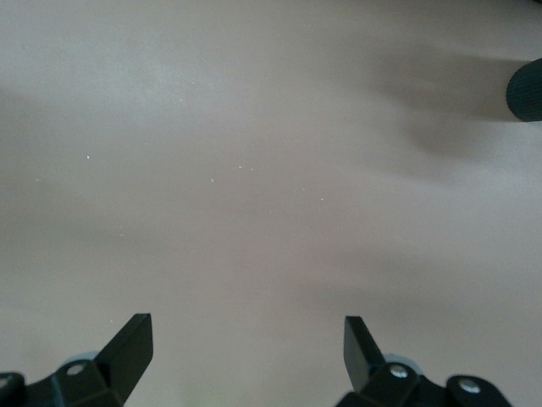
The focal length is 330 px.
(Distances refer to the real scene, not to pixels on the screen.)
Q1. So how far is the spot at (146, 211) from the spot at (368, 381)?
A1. I'd say 54.4 cm.

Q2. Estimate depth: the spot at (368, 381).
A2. Roughly 10.4 cm from the viewpoint.

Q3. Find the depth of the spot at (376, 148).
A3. It's roughly 55.2 cm from the lens.

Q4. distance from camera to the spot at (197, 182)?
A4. The camera is 57.0 cm from the spot at (197, 182).

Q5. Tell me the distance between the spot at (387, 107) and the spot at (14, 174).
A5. About 65.8 cm.

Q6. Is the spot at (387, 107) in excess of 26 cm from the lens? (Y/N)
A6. Y

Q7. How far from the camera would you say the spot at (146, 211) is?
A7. It's about 58.1 cm away.

